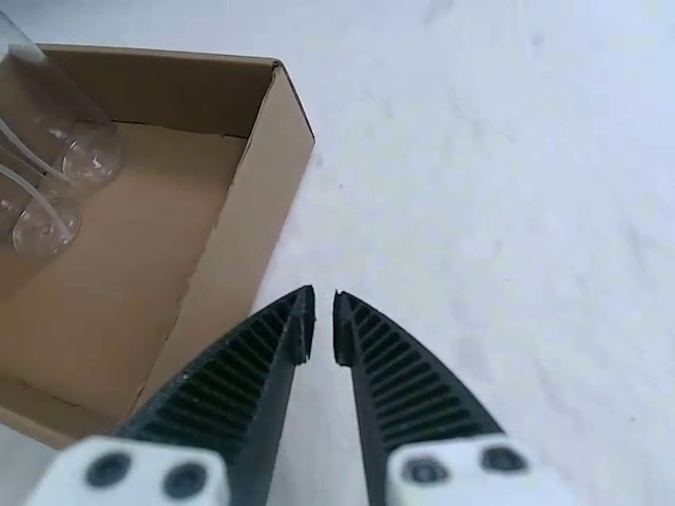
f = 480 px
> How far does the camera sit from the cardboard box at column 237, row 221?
Its depth is about 7.2 inches.
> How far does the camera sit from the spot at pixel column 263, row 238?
Its depth is about 8.2 inches.
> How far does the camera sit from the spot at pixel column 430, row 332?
Its depth is about 7.5 inches.
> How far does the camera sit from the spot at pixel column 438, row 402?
Its depth is about 3.7 inches.
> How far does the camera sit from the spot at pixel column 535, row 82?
Its depth is about 8.9 inches.
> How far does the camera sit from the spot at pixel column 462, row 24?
Its depth is about 10.0 inches.
